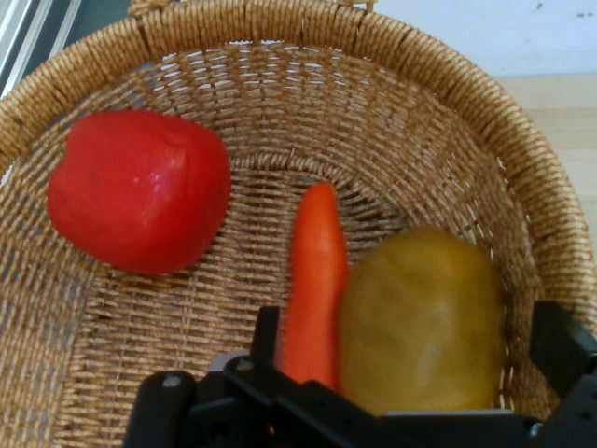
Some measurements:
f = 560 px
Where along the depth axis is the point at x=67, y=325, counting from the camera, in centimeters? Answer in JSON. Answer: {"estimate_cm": 28.2}
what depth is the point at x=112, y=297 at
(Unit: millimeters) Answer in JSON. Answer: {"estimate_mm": 288}
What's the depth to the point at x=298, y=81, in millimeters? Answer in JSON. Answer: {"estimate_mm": 282}
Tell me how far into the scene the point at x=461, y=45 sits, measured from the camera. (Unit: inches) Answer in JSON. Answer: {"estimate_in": 12.8}
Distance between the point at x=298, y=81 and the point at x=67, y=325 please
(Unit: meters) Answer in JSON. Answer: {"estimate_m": 0.167}
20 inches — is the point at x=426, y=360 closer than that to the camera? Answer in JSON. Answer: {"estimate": true}
